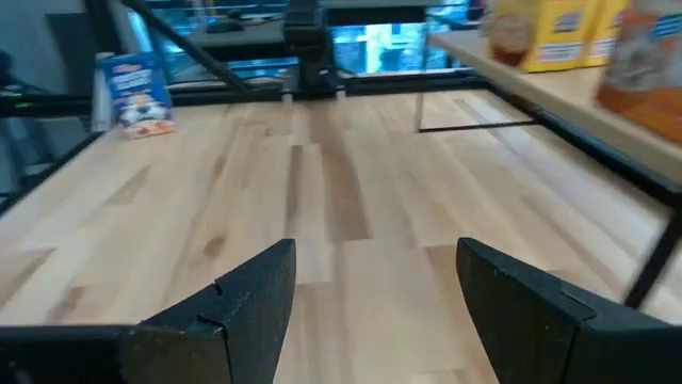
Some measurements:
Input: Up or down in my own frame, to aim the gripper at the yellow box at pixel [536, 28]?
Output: Shift up.
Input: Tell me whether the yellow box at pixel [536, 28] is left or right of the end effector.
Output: Right, no doubt.
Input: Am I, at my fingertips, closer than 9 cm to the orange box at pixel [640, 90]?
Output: No
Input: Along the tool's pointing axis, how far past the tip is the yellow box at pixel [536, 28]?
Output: Looks like 19.5 cm.
